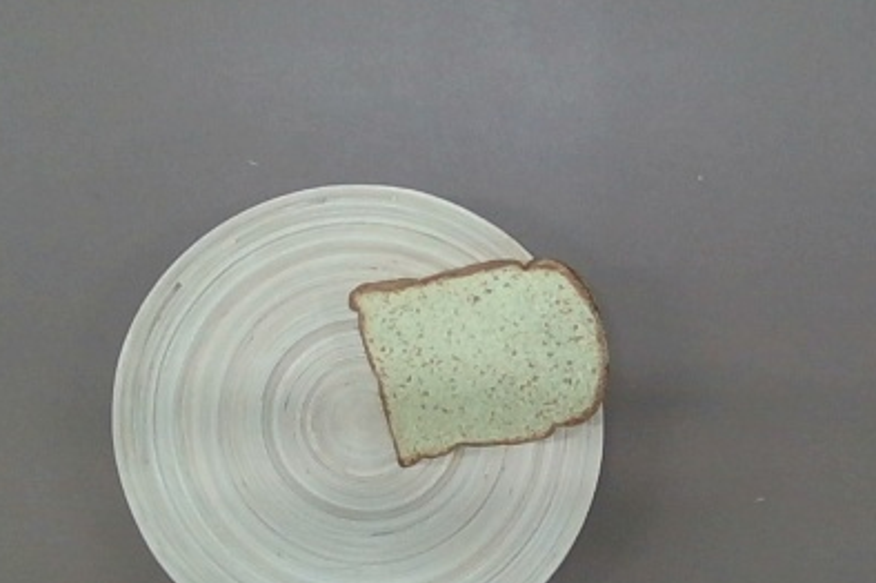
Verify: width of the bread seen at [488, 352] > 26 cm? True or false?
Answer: false
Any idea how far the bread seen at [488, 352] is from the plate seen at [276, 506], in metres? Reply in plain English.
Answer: The distance separating the bread seen at [488, 352] and the plate seen at [276, 506] is roughly 0.176 m.
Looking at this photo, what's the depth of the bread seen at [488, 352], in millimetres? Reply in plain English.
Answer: Relative to the camera, the bread seen at [488, 352] sits at a depth of 512 mm.
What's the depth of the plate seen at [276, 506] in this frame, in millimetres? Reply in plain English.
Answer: In this image, the depth of the plate seen at [276, 506] is roughly 560 mm.
